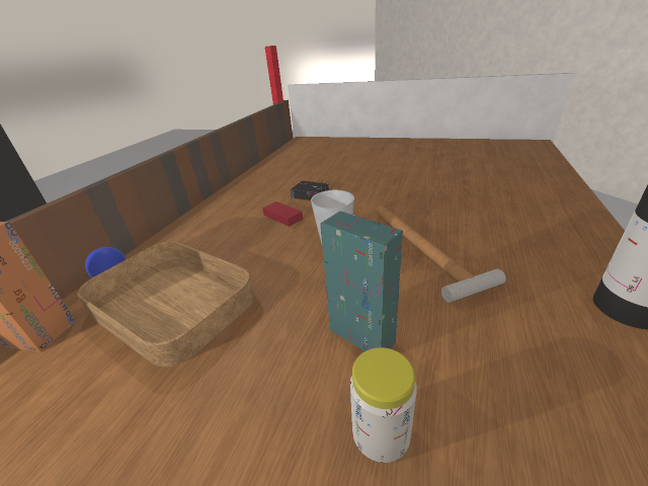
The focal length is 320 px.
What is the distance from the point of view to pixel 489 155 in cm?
111.5

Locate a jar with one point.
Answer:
[383, 403]

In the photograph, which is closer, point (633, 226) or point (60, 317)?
point (633, 226)

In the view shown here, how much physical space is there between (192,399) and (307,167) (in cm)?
87.3

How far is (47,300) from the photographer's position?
1.694 ft

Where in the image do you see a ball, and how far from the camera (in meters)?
(102, 260), 0.618 meters

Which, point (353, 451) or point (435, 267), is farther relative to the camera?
point (435, 267)

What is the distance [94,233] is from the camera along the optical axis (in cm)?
69.4

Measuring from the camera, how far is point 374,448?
32.8 centimetres

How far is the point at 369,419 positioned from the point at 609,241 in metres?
0.65

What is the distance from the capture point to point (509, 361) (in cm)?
43.5

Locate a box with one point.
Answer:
[361, 278]

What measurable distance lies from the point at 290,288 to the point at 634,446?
1.587ft

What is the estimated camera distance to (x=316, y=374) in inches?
17.38

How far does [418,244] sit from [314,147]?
838 mm

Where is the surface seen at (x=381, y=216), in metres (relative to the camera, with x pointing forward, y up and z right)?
(0.783, 0.065, 0.138)

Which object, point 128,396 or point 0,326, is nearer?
point 128,396

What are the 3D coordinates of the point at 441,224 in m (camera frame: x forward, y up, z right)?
(0.751, 0.043, 0.273)

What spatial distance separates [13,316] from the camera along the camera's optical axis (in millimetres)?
472

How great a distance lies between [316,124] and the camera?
4.806ft
